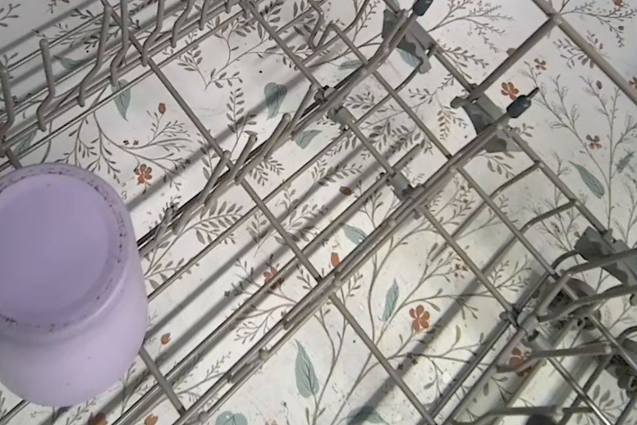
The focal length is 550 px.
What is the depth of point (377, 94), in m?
0.458
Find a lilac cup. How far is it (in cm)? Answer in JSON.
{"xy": [52, 284], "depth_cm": 18.8}
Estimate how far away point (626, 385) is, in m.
0.360
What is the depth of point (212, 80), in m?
0.437
